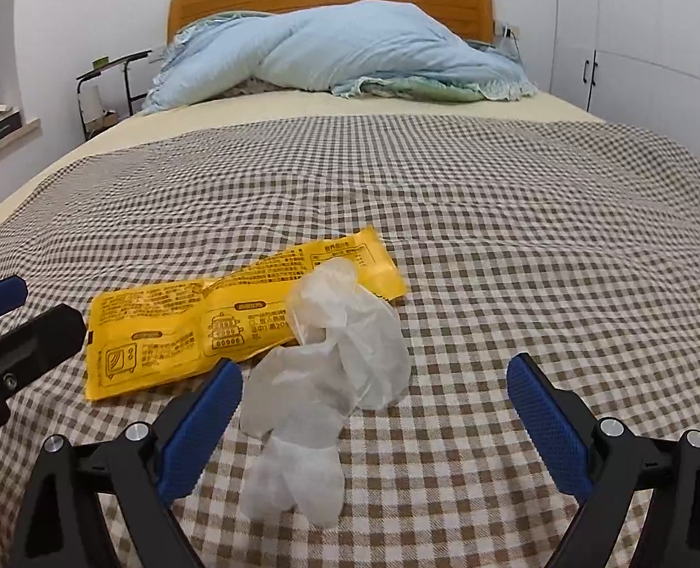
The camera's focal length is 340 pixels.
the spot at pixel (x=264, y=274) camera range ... 8.4 inches
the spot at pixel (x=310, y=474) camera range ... 5.4 inches
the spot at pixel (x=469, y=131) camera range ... 19.9 inches
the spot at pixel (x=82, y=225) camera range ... 13.2 inches
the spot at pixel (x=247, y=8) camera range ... 49.4 inches
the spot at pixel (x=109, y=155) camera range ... 24.8 inches
